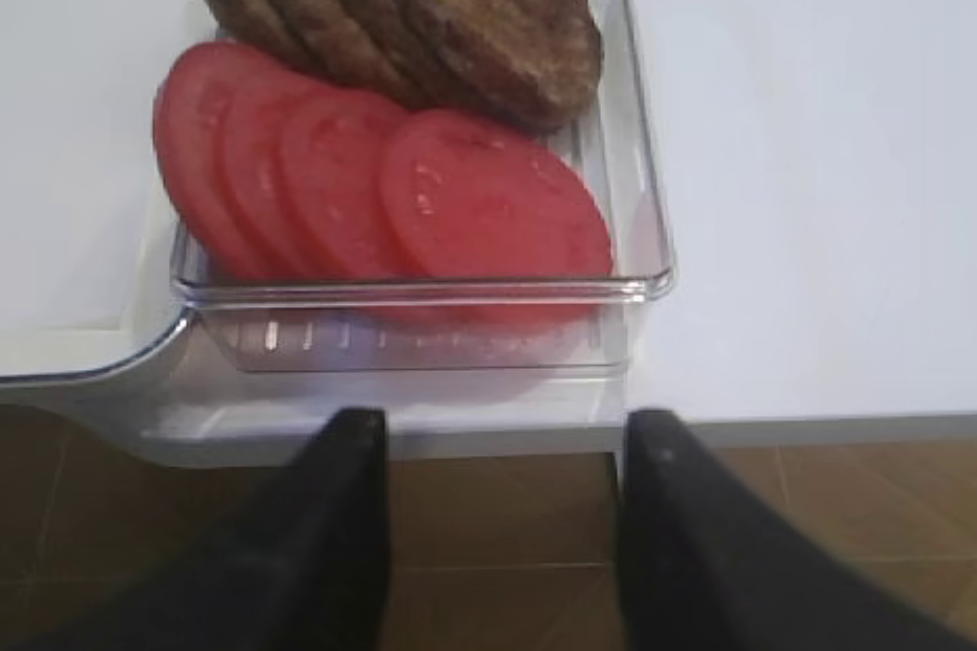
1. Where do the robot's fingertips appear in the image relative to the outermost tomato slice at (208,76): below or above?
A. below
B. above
A
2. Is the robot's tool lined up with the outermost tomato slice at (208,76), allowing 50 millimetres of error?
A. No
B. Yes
A
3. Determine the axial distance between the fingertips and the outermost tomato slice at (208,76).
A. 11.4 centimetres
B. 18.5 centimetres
B
